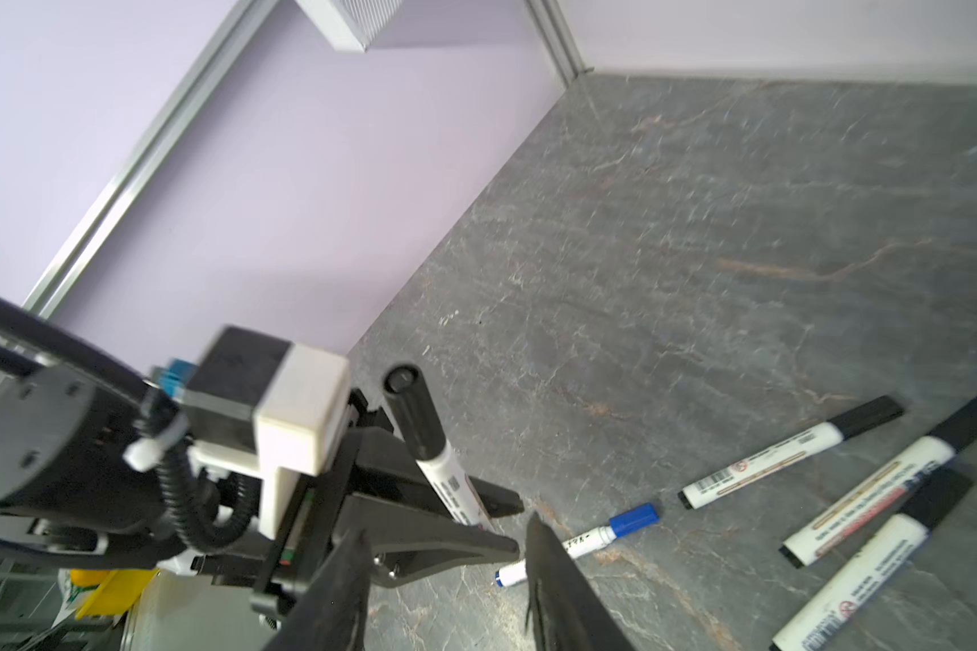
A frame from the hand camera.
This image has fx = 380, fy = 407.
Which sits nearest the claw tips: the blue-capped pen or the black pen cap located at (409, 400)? black pen cap
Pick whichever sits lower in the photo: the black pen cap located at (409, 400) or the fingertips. the fingertips
